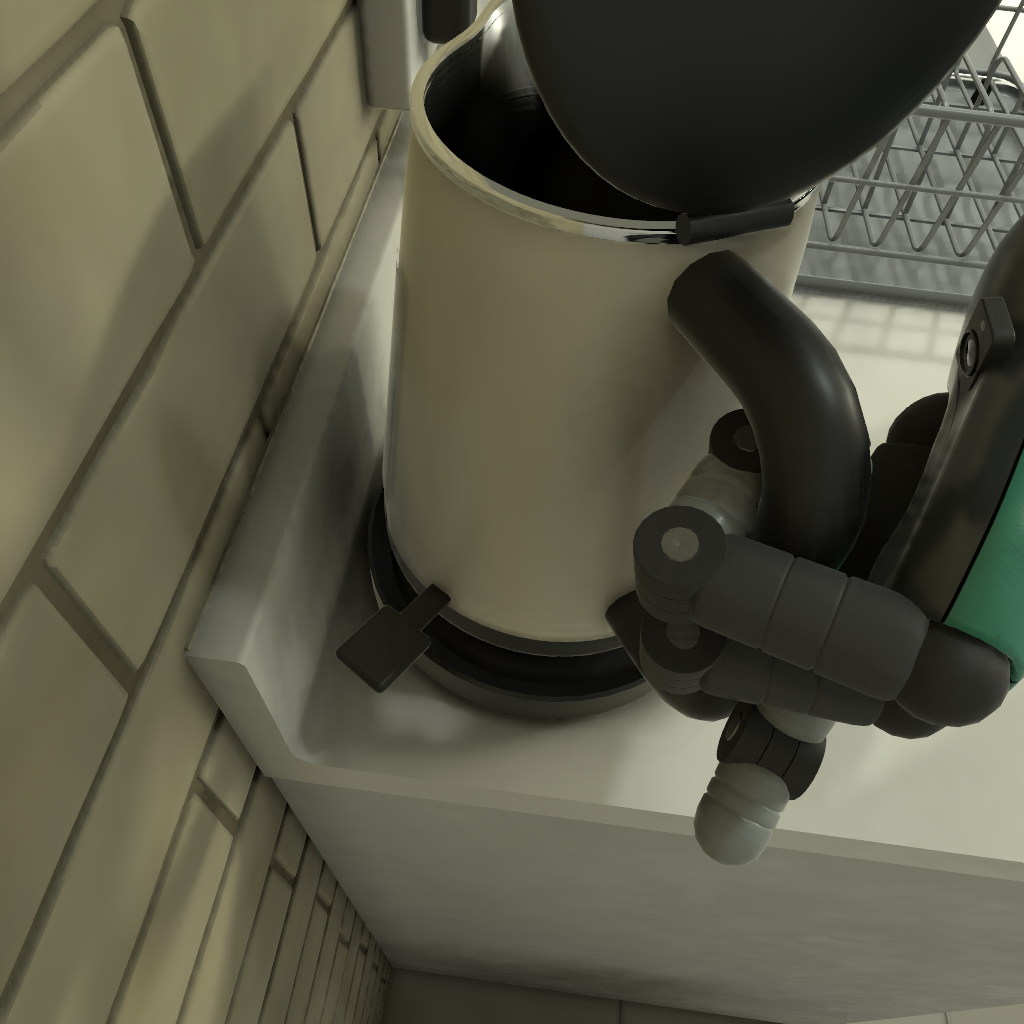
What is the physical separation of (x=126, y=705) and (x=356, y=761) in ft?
0.437

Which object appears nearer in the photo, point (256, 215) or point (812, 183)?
point (812, 183)

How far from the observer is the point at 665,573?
178mm

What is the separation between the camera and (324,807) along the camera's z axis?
0.403 meters

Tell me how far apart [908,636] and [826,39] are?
0.395ft

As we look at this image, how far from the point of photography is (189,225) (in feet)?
0.750

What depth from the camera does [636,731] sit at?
1.174 ft

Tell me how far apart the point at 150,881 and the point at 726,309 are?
9.89 inches

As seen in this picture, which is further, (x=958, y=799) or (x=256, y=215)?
(x=958, y=799)

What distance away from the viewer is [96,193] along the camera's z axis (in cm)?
17.8

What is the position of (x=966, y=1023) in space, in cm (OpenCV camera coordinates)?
(62.9, 70.8, 107.3)

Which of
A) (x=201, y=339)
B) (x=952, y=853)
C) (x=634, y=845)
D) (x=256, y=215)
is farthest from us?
(x=634, y=845)

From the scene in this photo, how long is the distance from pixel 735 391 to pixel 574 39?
0.083m

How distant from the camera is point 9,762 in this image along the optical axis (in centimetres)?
17.3

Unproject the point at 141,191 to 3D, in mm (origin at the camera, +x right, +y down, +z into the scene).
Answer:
(-94, -81, 197)

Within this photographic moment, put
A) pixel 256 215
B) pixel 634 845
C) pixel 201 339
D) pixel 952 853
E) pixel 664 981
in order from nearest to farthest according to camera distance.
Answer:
pixel 201 339 < pixel 256 215 < pixel 952 853 < pixel 634 845 < pixel 664 981

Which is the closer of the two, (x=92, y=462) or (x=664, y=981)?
(x=92, y=462)

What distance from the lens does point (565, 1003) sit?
105.9cm

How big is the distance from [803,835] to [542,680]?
0.433ft

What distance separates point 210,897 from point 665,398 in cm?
26.9

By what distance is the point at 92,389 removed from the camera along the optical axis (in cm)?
18.7

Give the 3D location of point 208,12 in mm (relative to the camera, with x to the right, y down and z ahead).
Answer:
(-86, -141, 219)

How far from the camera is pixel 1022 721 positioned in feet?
1.219
